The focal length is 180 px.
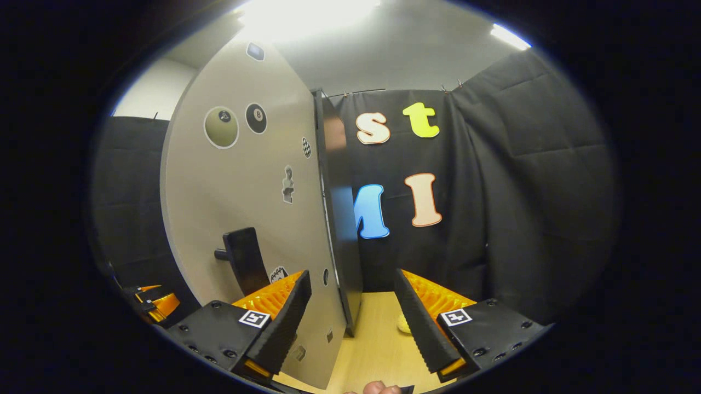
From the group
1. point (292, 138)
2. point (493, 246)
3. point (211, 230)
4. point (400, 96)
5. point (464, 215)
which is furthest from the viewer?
point (400, 96)

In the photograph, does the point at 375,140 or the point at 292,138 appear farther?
the point at 375,140

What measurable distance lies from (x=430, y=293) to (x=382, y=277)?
0.866 m

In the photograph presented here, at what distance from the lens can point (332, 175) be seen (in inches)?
16.65

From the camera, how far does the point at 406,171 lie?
2.865 feet

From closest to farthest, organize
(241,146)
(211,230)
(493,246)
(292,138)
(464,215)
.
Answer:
1. (211,230)
2. (241,146)
3. (292,138)
4. (493,246)
5. (464,215)

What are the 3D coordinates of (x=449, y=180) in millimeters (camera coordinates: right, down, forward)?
(531, -128, 840)

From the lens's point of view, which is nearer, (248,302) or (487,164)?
(248,302)

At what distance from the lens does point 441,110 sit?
873 mm

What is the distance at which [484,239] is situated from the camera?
68.6cm

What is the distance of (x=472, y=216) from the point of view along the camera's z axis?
2.450ft

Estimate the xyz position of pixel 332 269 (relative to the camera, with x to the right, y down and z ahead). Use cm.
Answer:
(-4.6, 19.2, 40.1)

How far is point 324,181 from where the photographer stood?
15.55 inches

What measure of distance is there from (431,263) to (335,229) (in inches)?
27.83

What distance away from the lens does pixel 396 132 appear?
0.895m

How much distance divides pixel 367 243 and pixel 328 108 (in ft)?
2.346

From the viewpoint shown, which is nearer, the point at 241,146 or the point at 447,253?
the point at 241,146

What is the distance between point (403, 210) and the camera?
33.84 inches

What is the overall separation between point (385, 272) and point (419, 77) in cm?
151.5

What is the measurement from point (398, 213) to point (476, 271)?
598 millimetres

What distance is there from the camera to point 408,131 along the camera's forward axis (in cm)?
89.1

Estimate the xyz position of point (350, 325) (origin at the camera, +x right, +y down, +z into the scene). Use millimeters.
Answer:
(-2, 448, 425)

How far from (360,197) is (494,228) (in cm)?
70.5
